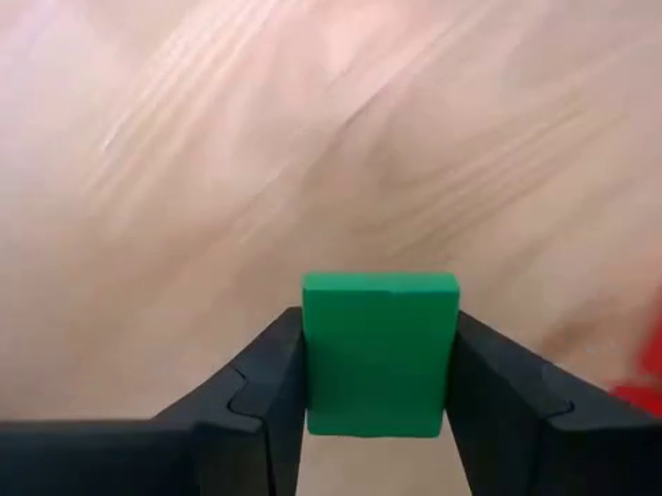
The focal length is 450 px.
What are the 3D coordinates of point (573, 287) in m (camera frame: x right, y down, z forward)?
(0.069, 0.011, 0.128)

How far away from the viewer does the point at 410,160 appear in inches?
4.68

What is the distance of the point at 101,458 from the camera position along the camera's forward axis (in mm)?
34

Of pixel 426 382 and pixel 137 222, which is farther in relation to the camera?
pixel 137 222

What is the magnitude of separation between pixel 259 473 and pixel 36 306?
93 mm

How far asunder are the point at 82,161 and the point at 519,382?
112 millimetres

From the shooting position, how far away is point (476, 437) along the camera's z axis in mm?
77

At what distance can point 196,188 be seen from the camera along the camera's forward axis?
11.7 cm

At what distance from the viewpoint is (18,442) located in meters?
0.034

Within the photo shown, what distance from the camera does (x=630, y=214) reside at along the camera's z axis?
12.5cm

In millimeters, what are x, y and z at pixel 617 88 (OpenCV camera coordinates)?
(76, -42, 119)

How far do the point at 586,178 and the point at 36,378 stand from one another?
163mm

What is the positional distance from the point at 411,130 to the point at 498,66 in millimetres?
28

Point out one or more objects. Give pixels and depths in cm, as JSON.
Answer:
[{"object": "small green block", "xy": [379, 350], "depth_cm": 8.6}]

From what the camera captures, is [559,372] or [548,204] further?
[548,204]

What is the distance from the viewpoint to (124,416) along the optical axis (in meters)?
0.127

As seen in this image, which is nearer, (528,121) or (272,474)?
(272,474)

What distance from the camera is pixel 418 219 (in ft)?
0.399
